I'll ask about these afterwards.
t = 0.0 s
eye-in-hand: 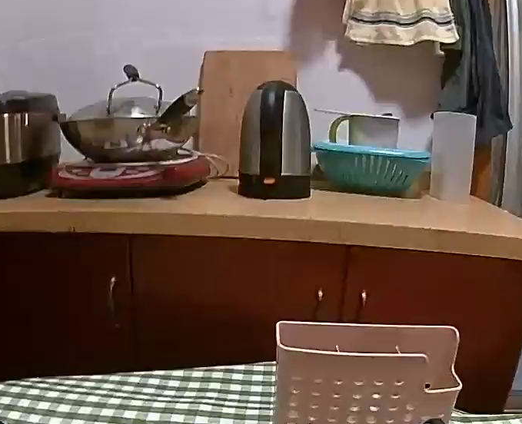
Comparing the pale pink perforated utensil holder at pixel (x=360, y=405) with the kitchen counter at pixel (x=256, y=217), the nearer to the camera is the pale pink perforated utensil holder.
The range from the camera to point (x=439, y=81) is forty-nine inches.
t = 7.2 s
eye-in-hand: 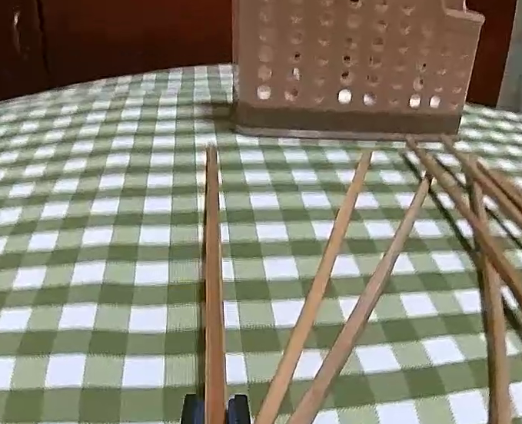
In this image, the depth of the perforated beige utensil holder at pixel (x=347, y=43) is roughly twelve inches.
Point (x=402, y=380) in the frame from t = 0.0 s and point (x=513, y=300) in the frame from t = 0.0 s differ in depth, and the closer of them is point (x=402, y=380) in the frame from t = 0.0 s.
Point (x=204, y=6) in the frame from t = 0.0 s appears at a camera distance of forty-nine inches.
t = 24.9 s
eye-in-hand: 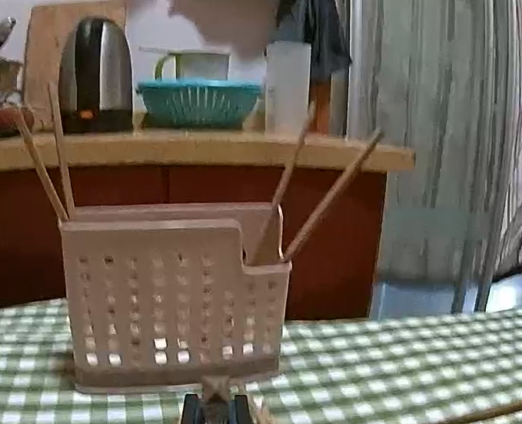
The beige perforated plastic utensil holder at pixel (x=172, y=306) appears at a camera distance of fourteen inches.
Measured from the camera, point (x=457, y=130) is sixty-eight inches away.
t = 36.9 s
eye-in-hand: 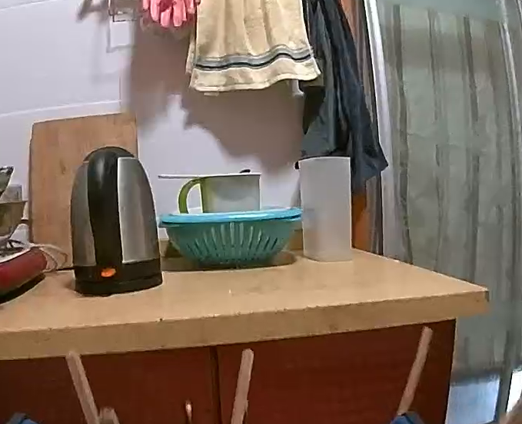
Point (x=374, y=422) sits twenty-five inches from the camera.
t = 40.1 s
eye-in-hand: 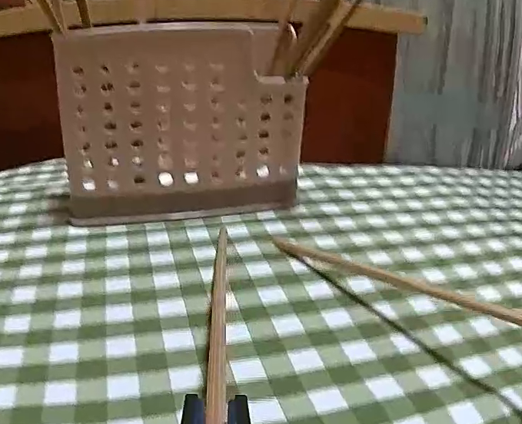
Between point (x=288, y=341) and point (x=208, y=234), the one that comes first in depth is point (x=288, y=341).
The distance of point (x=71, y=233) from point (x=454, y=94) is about sixty-six inches.
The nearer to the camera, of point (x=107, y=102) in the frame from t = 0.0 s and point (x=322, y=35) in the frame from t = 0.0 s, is point (x=107, y=102) in the frame from t = 0.0 s.
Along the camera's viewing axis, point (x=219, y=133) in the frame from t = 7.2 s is thirteen inches out.
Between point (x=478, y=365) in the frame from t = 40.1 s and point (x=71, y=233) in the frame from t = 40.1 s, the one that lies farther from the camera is point (x=71, y=233) in the frame from t = 40.1 s.
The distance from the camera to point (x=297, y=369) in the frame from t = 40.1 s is eight inches.
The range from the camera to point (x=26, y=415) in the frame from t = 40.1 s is seven inches.
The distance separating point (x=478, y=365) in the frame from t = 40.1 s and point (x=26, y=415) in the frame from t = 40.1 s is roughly nine inches.
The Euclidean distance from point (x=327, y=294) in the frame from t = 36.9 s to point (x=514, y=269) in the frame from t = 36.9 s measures forty-nine inches.
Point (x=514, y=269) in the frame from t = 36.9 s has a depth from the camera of sixty-two inches.
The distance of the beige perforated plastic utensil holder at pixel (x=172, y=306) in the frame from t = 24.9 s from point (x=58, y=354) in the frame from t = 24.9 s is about six inches.
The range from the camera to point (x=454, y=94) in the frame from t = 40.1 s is sixty-six inches.
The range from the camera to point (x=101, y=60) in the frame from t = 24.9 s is thirty-one inches.
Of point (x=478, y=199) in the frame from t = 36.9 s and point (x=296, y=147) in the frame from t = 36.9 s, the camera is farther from point (x=478, y=199) in the frame from t = 36.9 s.
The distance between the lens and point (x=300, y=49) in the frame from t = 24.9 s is forty-one inches.
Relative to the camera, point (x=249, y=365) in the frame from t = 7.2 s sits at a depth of six inches.
